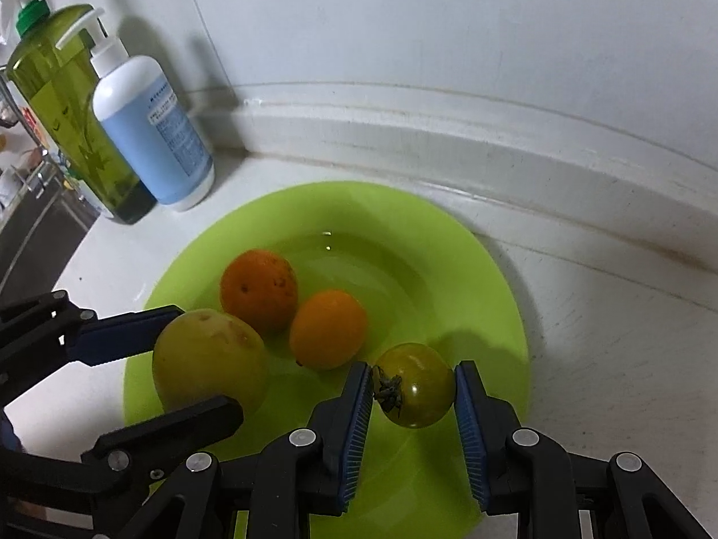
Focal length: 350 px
For the green tomato at pixel (416, 386), the width is 0.026 meters.
As the crow flies, the bench at pixel (664, 369) to the blue pump bottle at pixel (150, 128) is 0.345 meters.
Looking at the green tomato at pixel (416, 386) and the blue pump bottle at pixel (150, 128), what sits nearer the lens is the green tomato.
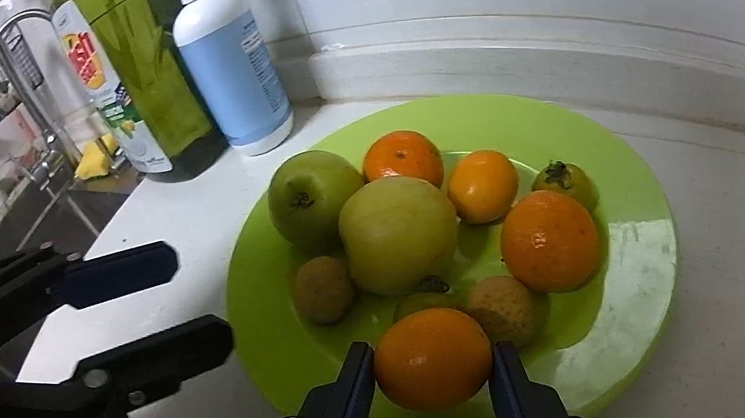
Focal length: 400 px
For the orange at pixel (432, 357), the width is 0.033 meters.
As the crow flies, the orange at pixel (432, 357) to the green plate at pixel (638, 253) is 0.104 meters.
Looking at the green plate at pixel (638, 253) and the orange at pixel (432, 357), what sits nearer the lens is the orange.
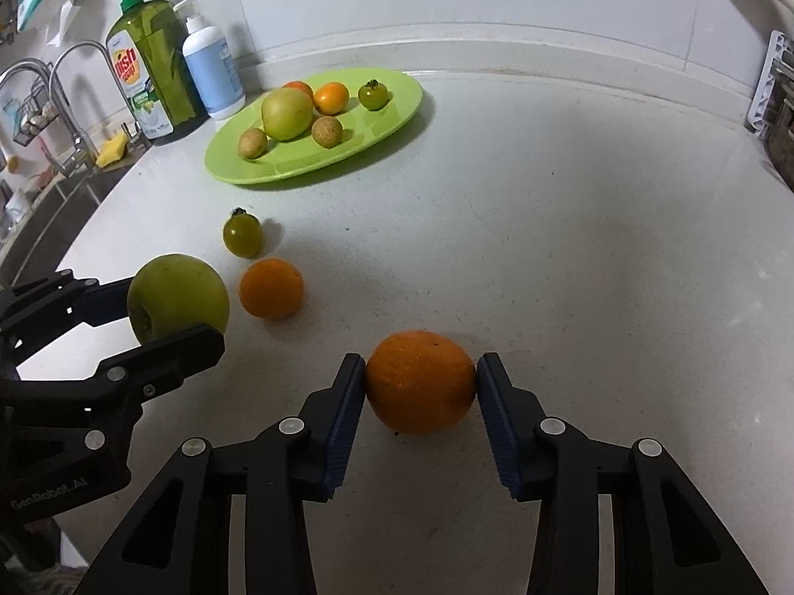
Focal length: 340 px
For the large orange at pixel (420, 382), the width is 0.037 meters.
As the crow flies, the green tomato at pixel (243, 236) to the large orange at pixel (420, 382) is 0.147 meters.
Looking at the green plate at pixel (372, 139) and the green tomato at pixel (243, 236), what sits nearer the lens is the green tomato.
